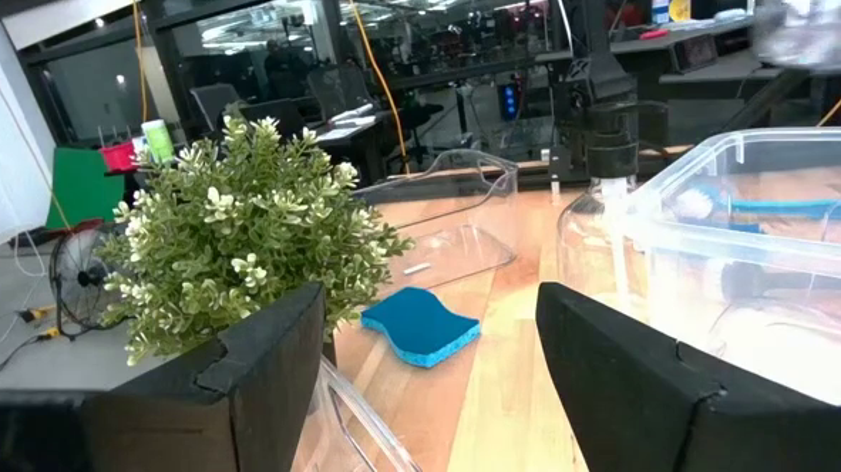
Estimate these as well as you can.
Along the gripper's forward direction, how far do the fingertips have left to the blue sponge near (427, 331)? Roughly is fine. 0.25 metres along the approach axis.
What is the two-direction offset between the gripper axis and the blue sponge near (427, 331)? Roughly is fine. Shift 0.02 metres to the right and 0.18 metres down.
